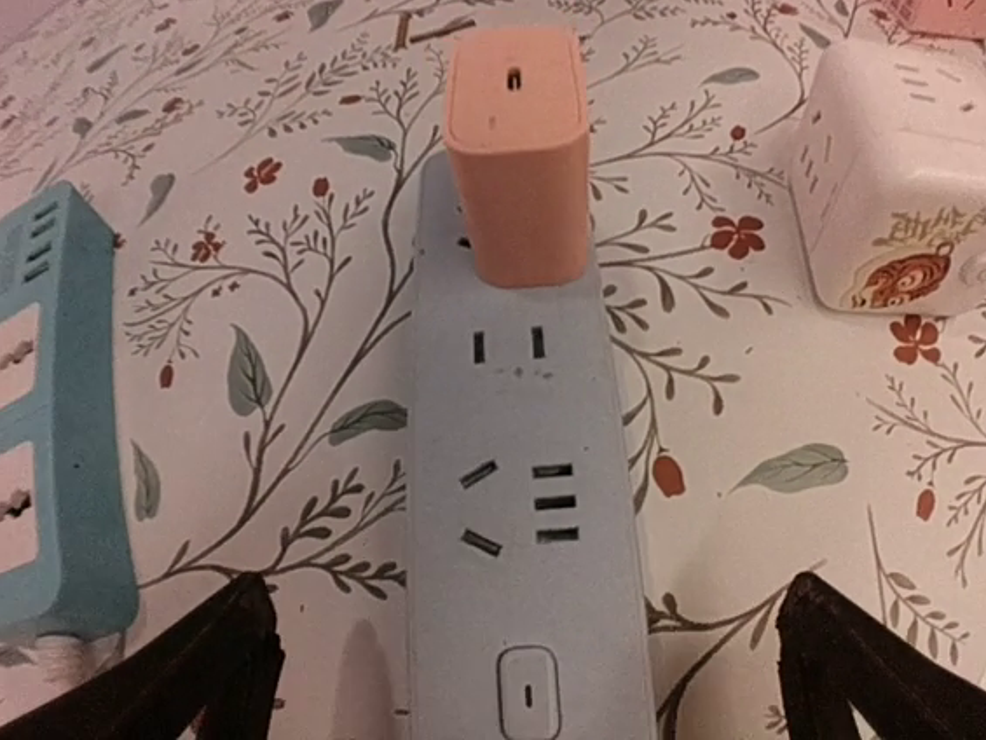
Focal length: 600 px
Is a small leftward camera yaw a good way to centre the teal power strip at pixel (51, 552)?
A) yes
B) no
A

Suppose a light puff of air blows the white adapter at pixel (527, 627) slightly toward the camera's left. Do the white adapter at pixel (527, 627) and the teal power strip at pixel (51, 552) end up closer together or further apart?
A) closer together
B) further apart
A

